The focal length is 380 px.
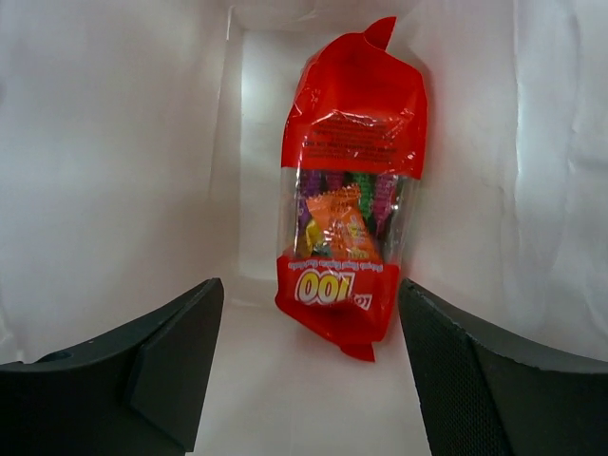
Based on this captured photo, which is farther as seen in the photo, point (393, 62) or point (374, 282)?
point (374, 282)

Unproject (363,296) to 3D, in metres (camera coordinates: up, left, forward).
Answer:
(-0.034, -0.028, 0.203)

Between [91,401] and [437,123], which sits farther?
[437,123]

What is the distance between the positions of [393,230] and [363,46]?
9.0 centimetres

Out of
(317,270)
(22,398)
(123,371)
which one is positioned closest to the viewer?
(22,398)

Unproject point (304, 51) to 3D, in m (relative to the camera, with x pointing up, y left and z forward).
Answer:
(0.134, 0.005, 0.274)

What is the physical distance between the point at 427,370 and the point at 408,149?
4.06 inches

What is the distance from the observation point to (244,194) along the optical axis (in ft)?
1.020

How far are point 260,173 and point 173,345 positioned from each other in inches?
8.87

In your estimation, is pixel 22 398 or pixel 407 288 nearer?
pixel 22 398

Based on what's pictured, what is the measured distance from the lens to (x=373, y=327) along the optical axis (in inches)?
8.13

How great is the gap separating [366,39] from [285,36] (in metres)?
0.127

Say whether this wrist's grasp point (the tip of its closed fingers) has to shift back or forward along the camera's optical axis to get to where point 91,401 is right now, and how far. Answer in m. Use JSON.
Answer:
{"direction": "back", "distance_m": 0.087}

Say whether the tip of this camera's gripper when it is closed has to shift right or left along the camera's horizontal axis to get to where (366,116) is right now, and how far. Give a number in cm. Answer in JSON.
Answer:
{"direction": "right", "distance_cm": 2.7}

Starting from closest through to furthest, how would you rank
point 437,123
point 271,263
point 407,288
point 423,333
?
point 423,333, point 407,288, point 437,123, point 271,263

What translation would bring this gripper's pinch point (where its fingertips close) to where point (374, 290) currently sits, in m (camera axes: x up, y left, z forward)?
(-0.012, -0.035, 0.052)

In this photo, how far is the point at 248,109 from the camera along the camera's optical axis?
0.292 m

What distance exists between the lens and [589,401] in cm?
4.9

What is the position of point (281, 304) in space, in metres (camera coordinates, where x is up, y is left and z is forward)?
(-0.038, 0.016, 0.203)

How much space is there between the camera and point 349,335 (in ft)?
0.686

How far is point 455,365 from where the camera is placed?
0.295 feet

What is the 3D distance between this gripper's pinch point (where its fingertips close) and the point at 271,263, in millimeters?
176

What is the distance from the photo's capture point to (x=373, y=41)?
167mm

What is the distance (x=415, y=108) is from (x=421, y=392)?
120 millimetres

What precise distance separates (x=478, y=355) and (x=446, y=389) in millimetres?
23

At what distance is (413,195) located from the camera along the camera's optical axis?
0.188 metres

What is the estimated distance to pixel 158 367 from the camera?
8.8 cm
